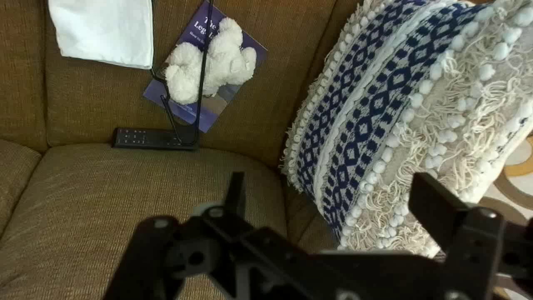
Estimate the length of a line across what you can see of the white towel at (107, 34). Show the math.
Physical size ≈ 16.8 cm
Endpoints: (56, 34), (152, 34)
Size in the image = 152 − 56 = 96 px
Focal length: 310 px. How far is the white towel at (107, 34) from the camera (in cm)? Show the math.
Distance = focal length × physical size / size in the image = 310 × 16.8 / 96 = 54.2 cm
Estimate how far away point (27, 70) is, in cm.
57.6
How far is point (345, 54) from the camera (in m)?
0.589
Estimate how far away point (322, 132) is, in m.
0.567
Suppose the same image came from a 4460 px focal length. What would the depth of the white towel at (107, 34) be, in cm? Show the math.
Distance = focal length × physical size / size in the image = 4460 × 16.8 / 96 = 780.5 cm
